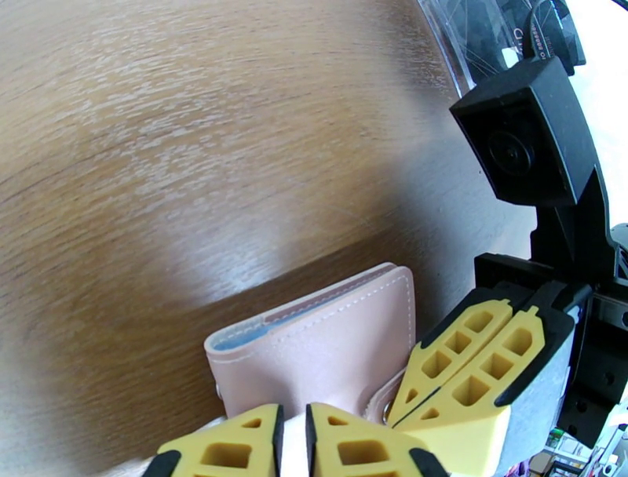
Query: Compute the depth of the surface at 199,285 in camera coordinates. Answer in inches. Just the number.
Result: 3.3
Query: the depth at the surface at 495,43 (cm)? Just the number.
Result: 11.8
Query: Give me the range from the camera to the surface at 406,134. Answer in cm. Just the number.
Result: 12.1
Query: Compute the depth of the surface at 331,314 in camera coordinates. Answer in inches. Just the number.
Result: 3.6
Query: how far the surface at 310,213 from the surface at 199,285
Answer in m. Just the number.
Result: 0.039
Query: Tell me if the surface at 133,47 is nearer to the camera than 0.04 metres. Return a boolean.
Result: False
